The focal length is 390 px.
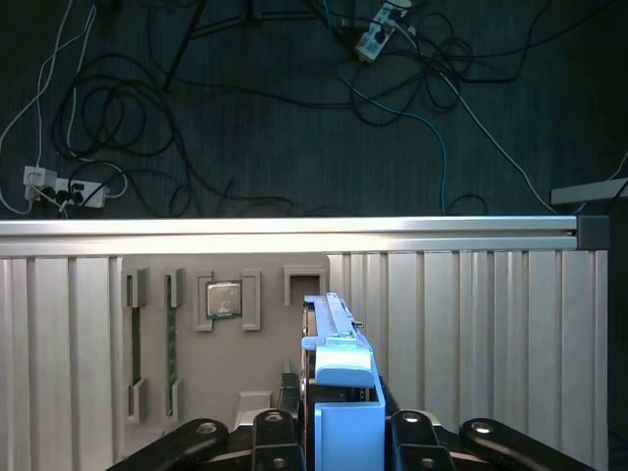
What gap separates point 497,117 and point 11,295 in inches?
53.77

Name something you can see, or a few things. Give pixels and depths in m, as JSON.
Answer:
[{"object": "memory stick", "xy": [169, 339], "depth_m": 0.377}, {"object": "processor chip", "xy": [224, 299], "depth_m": 0.384}, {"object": "disk", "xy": [339, 388], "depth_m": 0.121}, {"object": "grey fixture plate", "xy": [266, 343], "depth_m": 0.395}]

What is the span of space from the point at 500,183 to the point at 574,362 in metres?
0.97

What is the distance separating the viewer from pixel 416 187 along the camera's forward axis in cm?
126.9

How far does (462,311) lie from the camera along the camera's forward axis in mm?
421

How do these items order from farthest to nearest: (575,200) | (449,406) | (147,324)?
(575,200) > (449,406) > (147,324)

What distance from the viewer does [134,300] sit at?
0.36m

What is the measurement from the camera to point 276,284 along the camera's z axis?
395 millimetres

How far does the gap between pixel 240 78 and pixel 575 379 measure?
1.17 m

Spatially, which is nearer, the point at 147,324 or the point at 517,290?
the point at 147,324

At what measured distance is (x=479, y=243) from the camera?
42.1cm

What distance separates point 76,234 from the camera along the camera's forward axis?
389 millimetres

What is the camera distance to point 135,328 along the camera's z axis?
1.254ft

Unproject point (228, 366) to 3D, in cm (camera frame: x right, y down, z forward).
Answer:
(-8.7, 12.8, 39.2)

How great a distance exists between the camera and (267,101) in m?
1.23

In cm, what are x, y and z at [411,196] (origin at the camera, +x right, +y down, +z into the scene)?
(31.9, -14.3, 126.8)

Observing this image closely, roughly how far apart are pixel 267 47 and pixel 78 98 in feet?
2.01

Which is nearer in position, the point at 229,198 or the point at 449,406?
the point at 449,406
